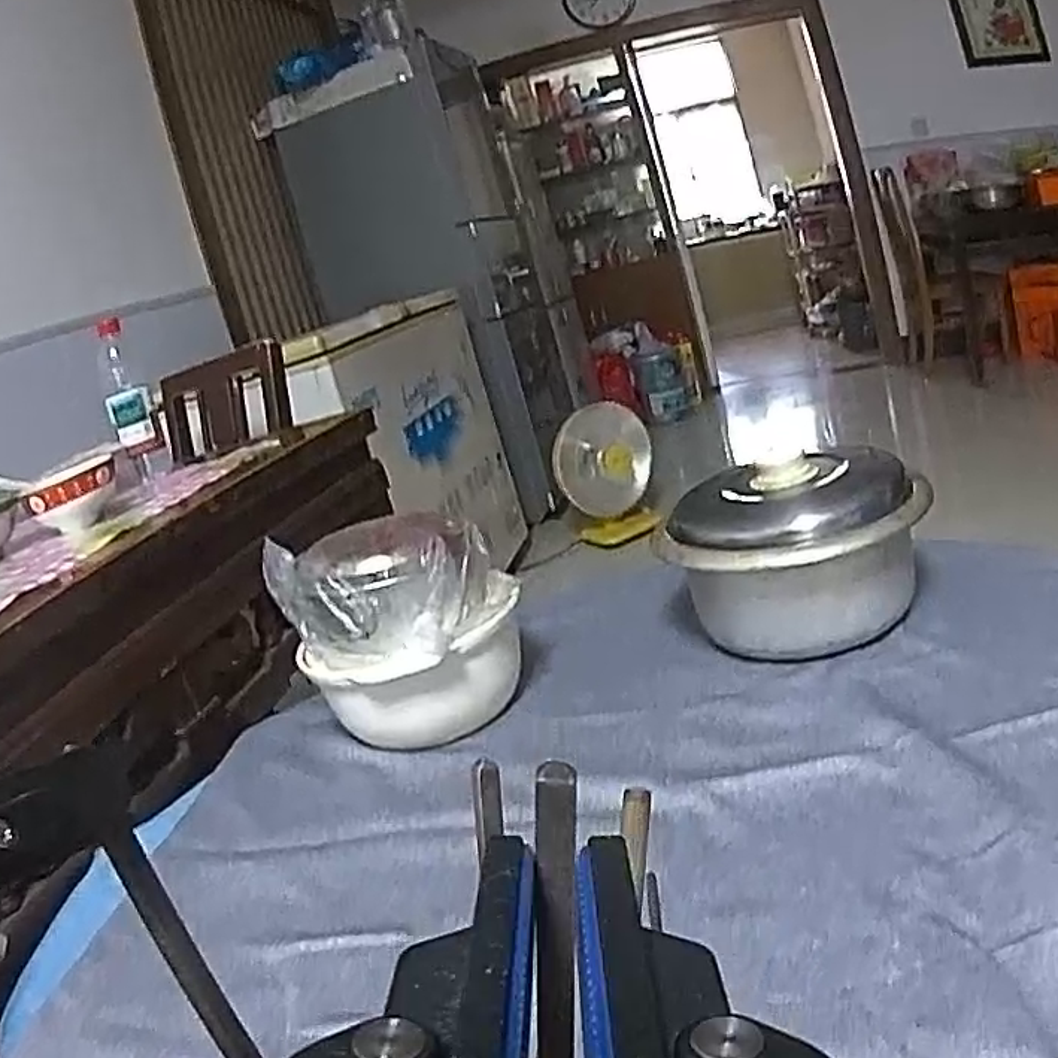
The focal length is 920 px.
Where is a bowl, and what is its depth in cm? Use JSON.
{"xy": [397, 711], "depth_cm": 66.6}
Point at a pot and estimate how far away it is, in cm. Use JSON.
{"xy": [796, 555], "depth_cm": 60.7}
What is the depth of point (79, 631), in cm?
65.1
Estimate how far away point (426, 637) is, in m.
0.644
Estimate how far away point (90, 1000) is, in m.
0.483
